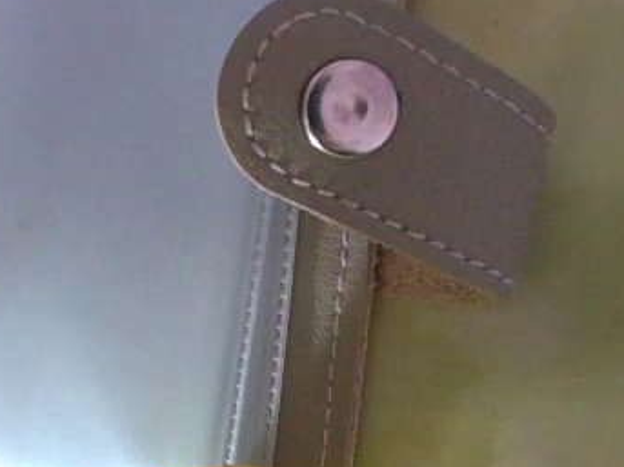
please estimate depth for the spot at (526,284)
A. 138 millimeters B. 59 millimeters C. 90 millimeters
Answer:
C. 90 millimeters
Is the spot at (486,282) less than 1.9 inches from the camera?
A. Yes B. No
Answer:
B. No
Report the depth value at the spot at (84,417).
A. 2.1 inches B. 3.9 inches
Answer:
B. 3.9 inches
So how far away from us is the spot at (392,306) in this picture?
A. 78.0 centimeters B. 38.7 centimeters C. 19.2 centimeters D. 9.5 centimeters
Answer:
D. 9.5 centimeters
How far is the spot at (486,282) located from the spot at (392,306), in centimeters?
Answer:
1.5 centimeters
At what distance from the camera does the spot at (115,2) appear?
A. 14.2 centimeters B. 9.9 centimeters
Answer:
B. 9.9 centimeters
